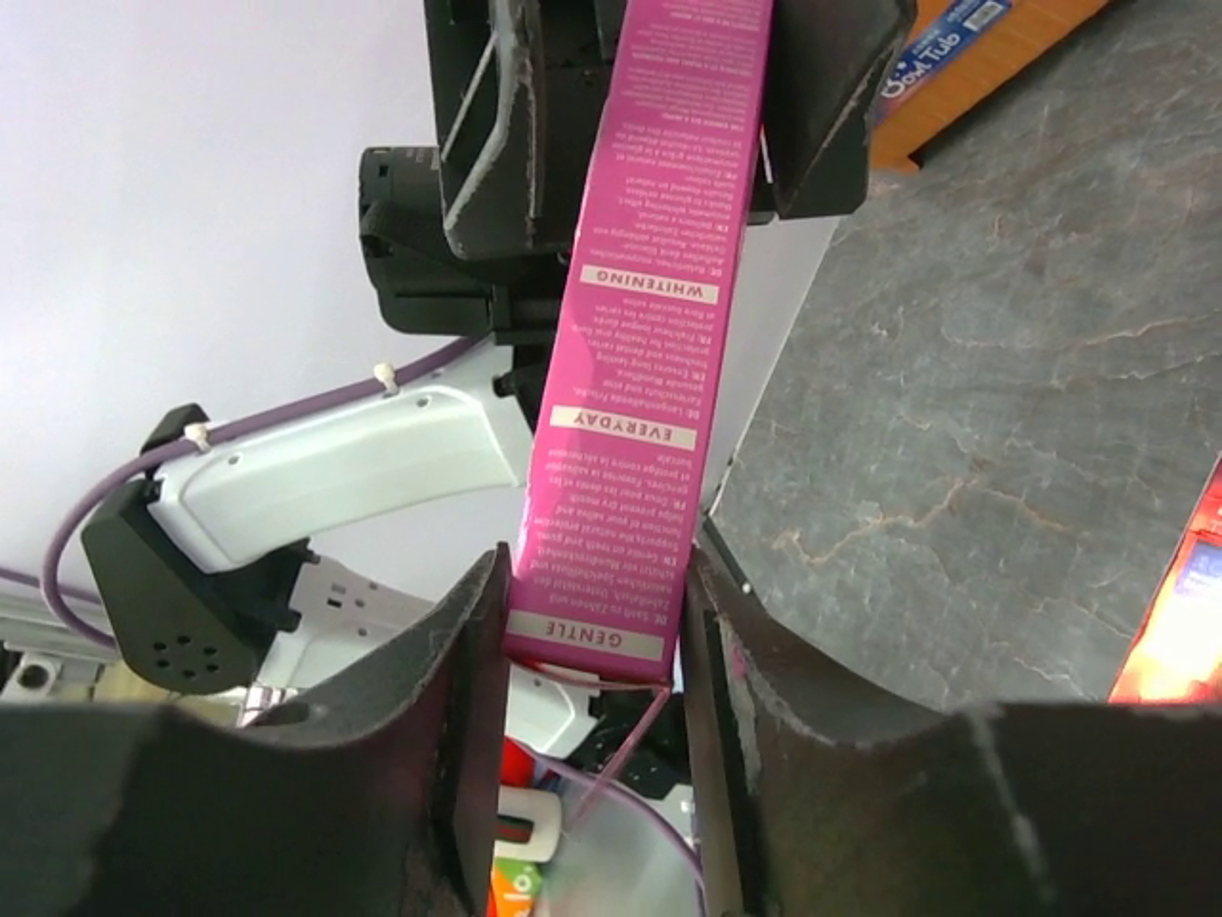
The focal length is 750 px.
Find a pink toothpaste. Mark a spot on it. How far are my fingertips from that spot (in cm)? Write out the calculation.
Where the fingertips would meet: at (597, 564), depth: about 14.9 cm
Pink toothpaste: at (625, 421), depth: about 13.7 cm
Forward = object depth - fingertip depth = 13.7 - 14.9 = -1.2 cm
Right of the fingertips: about 0.5 cm
Down from the fingertips: about -2.8 cm
Total distance = sqrt(forward^2 + right^2 + down^2) = sqrt((-1.2)^2 + 0.5^2 + (-2.8)^2) = 3.1 cm
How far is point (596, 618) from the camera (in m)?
0.131
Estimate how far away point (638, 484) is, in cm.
13.5
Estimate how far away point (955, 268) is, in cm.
47.4
